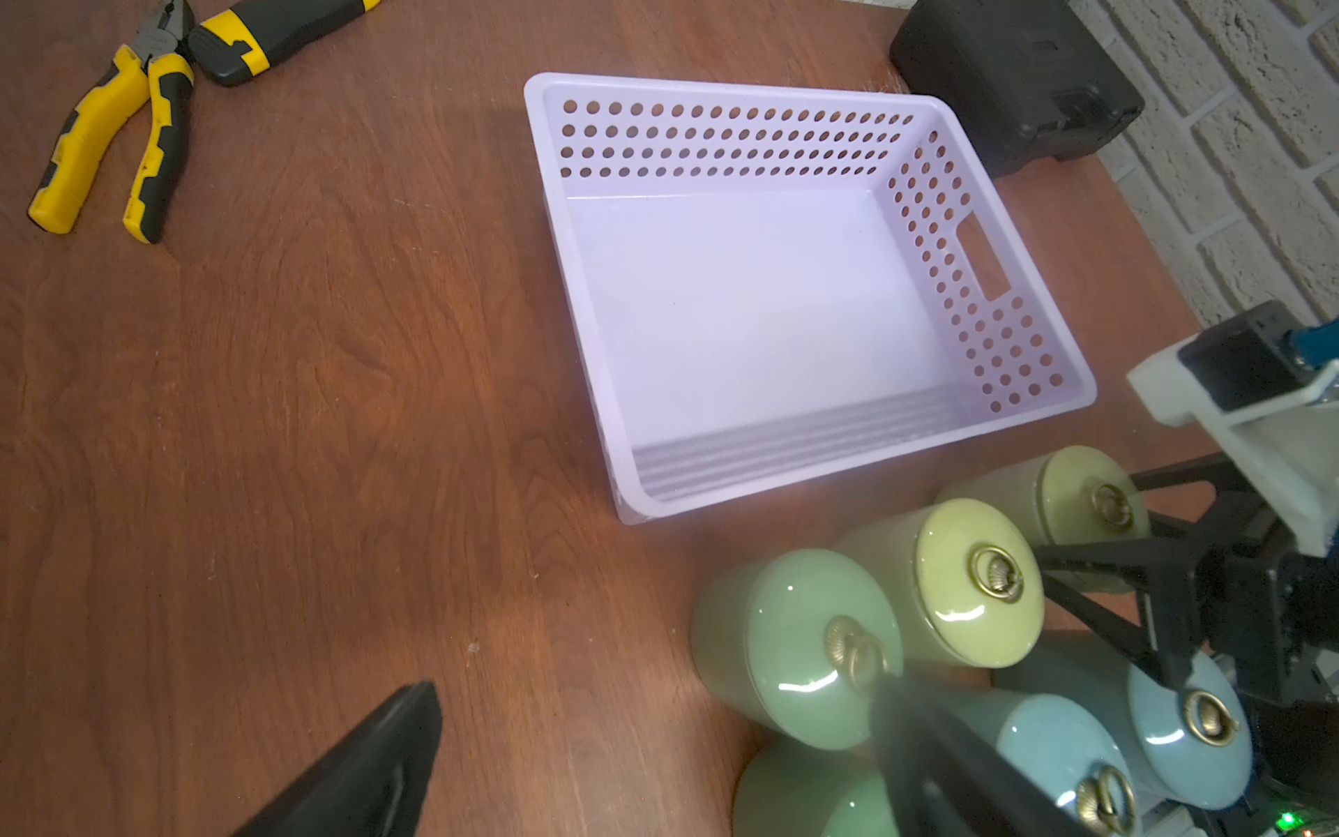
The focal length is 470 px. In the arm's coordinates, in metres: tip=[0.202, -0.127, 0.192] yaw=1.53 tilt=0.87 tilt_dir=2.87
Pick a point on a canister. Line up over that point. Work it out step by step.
Canister: at (950, 562)
Where the gripper would land: (577, 649)
Error right in the image ≈ 0.172 m
Error up in the image ≈ 0.037 m
Image right, in the arm's axes = (cos(yaw), sin(yaw)) = (cos(1.53), sin(1.53)) = (0.041, 0.999)
Image up, in the arm's axes = (-sin(yaw), cos(yaw)) = (-0.999, 0.041)
Move = error right × image right + error up × image up = 0.172 × (0.041, 0.999) + 0.037 × (-0.999, 0.041) = (-0.030, 0.173) m
New position = tip + move = (0.202, -0.127) + (-0.030, 0.173) = (0.172, 0.046) m
Length of the move = √((-0.030)² + 0.173²) = 0.176 m
Lined up already (within 0.02 m)? 0.176 ≥ 0.02, so no
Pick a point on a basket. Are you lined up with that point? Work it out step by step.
Basket: at (797, 338)
Where the gripper would land: (577, 649)
Error right in the image ≈ 0.157 m
Error up in the image ≈ 0.204 m
Image right, in the arm's axes = (cos(yaw), sin(yaw)) = (cos(1.53), sin(1.53)) = (0.041, 0.999)
Image up, in the arm's axes = (-sin(yaw), cos(yaw)) = (-0.999, 0.041)
Move = error right × image right + error up × image up = 0.157 × (0.041, 0.999) + 0.204 × (-0.999, 0.041) = (-0.197, 0.165) m
New position = tip + move = (0.202, -0.127) + (-0.197, 0.165) = (0.005, 0.038) m
Length of the move = √((-0.197)² + 0.165²) = 0.257 m
Lined up (within 0.02 m)? 0.257 ≥ 0.02, so no
